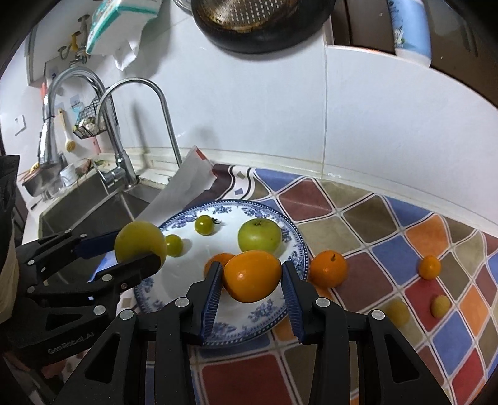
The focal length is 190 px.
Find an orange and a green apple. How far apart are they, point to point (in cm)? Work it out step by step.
Orange: at (251, 276), depth ≈ 10.5 cm
Green apple: at (260, 234), depth ≈ 20.3 cm
Offset across the image ≈ 1.7 cm
Depth offset = 20.3 - 10.5 = 9.8 cm
Straight-line distance = √(offset across the image² + depth offset²) = √(1.7² + 9.8²) = 9.9 cm
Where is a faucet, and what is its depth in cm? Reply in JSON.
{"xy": [123, 166], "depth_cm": 43.7}
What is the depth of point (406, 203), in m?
0.215
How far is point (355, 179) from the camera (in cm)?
26.6
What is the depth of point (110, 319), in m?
0.065
